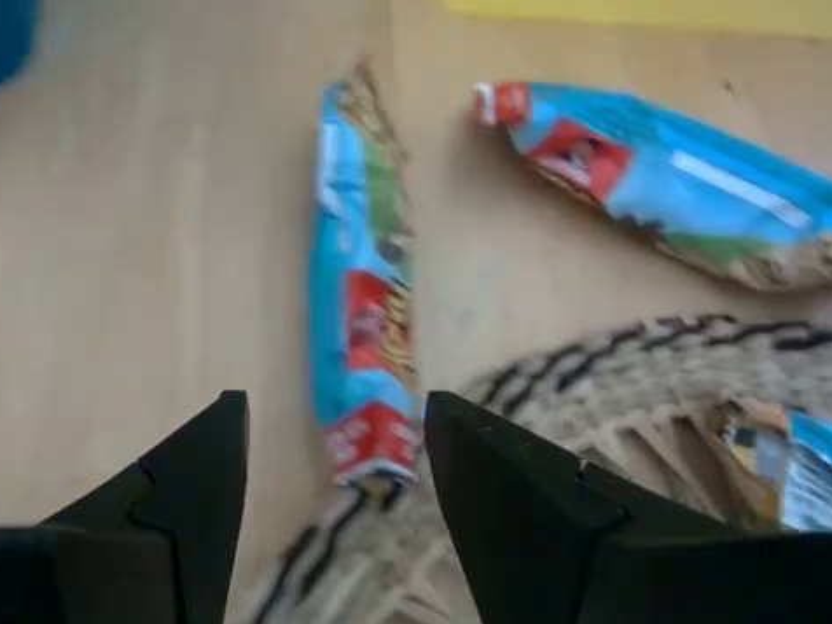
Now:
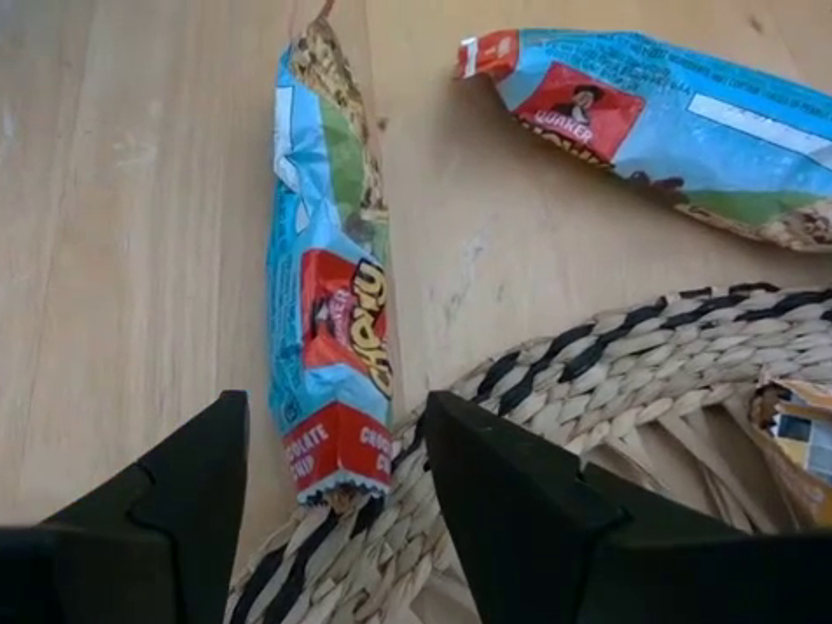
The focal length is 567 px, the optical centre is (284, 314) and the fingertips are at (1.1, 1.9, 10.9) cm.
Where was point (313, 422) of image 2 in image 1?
[354, 416]
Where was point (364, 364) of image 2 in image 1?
[395, 369]
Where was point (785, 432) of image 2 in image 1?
[737, 440]
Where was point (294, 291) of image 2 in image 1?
[336, 303]
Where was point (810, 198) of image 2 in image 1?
[766, 245]
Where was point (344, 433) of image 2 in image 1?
[381, 427]
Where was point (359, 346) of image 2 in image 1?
[390, 354]
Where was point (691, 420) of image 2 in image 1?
[661, 428]
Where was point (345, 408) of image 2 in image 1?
[381, 405]
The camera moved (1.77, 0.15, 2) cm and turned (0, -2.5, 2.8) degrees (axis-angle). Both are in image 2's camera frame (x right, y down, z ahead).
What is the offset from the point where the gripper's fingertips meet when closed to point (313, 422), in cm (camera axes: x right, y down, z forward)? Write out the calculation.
In image 1: (354, 416)
Lens distortion: small
Corrected for the turn = (354, 416) rotated by (0, 2.5, -2.8) degrees = (384, 412)
Disparity in x = 384 - 313 = 71 px
Pixels from centre = 384 - 284 = 100 px
Depth = (focal length * move right - pixels from centre * move ahead) / disparity = (567 * 1.77 - 100 * 2) / 71 = (1003.59 - 200) / 71 = 803.59 / 71 = 11.3 cm
Right of the camera = (x - centre x) * depth / focal length = (313 - 284) * 11.3 / 567 = 0.6 cm
Down from the camera = (y - centre y) * depth / focal length = (422 - 314) * 11.3 / 567 = 2.2 cm
Offset = (right, down, depth) - fingertips = (0.6, 2.2, 11.3) - (1.1, 1.9, 10.9) = (-0.5, 0.3, 0.4) cm
If I closed now, would that point be between the fingertips? yes
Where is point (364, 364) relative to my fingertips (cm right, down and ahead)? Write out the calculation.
In image 1: (395, 369)
Lens distortion: small
Corrected for the turn = (395, 369) rotated by (0, 2.5, -2.8) degrees = (424, 363)
Disparity in x = 424 - 364 = 60 px
Pixels from centre = 424 - 284 = 140 px
Depth = (focal length * move right - pixels from centre * move ahead) / disparity = (567 * 1.77 - 140 * 2) / 60 = (1003.59 - 280) / 60 = 723.59 / 60 = 12.1 cm
Right of the camera = (x - centre x) * depth / focal length = (364 - 284) * 12.1 / 567 = 1.7 cm
Down from the camera = (y - centre y) * depth / focal length = (364 - 314) * 12.1 / 567 = 1.1 cm
Offset = (right, down, depth) - fingertips = (1.7, 1.1, 12.1) - (1.1, 1.9, 10.9) = (0.6, -0.8, 1.2) cm
If I closed now, would that point be between the fingertips? maybe
